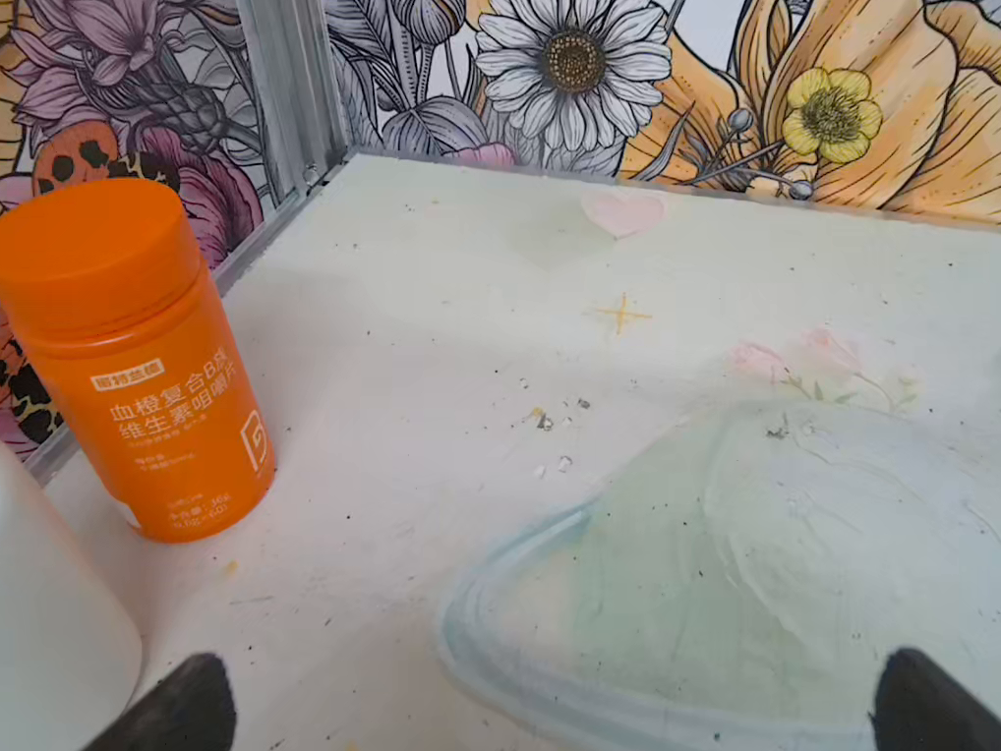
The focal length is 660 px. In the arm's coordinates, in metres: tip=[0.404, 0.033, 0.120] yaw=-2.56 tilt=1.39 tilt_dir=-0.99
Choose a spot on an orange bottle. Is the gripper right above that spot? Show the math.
Orange bottle: at (92, 266)
Spot straight below the gripper: below the picture
Gap right in the picture ≈ -0.119 m
Gap up in the picture ≈ 0.102 m
Picture right, in the arm's axes = (cos(yaw), sin(yaw)) = (cos(-2.56), sin(-2.56)) = (-0.836, -0.549)
Picture up, in the arm's axes = (-sin(yaw), cos(yaw)) = (0.549, -0.836)
Move = gap right × picture right + gap up × picture up = -0.119 × (-0.836, -0.549) + 0.102 × (0.549, -0.836) = (0.155, -0.020) m
Target = tip + move = (0.404, 0.033) + (0.155, -0.020) = (0.559, 0.013) m
Length of the move = √(0.155² + (-0.020)²) = 0.156 m
Lined up (within 0.02 m)? 0.156 ≥ 0.02, so no
